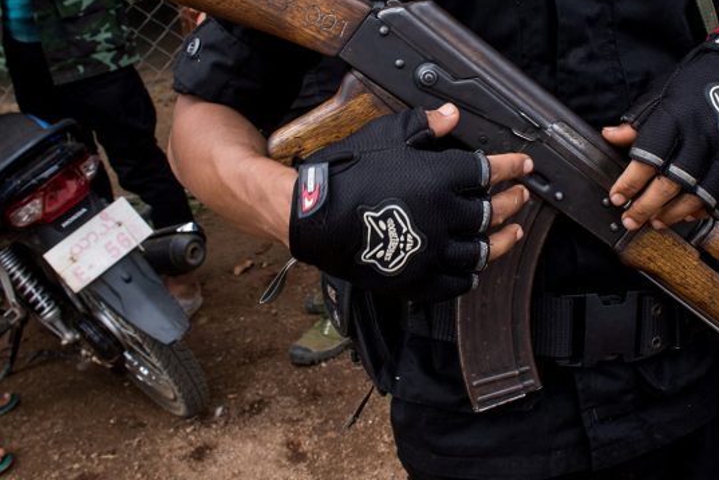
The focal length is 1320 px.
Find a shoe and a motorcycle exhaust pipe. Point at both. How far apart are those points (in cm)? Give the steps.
Shoe: at (317, 343), depth ~ 241.5 cm
Motorcycle exhaust pipe: at (176, 250), depth ~ 222.3 cm
Difference across the image ~ 28.1 cm
Depth difference = 241.5 - 222.3 = 19.2 cm
Straight-line distance = sqrt(difference across the image**2 + depth difference**2) = sqrt(28.1**2 + 19.2**2) = 34.0 cm
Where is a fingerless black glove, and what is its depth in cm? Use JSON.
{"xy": [394, 211], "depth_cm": 103.6}
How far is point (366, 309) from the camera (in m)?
1.24
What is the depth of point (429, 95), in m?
1.18
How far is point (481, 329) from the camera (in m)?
1.19
